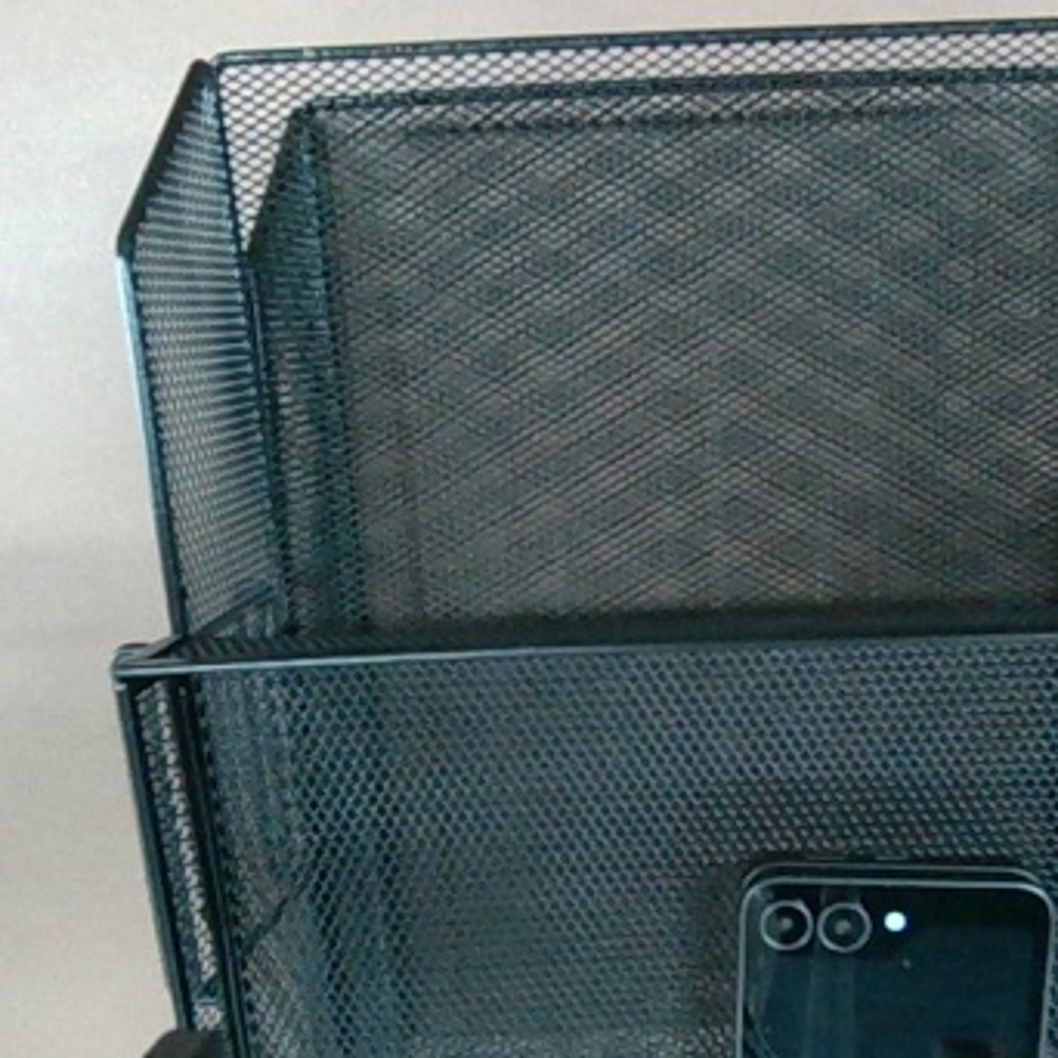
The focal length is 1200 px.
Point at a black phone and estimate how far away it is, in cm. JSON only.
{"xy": [870, 960], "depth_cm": 27.1}
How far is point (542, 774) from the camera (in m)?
0.410
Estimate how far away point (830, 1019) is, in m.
0.275
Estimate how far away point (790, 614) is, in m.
0.399
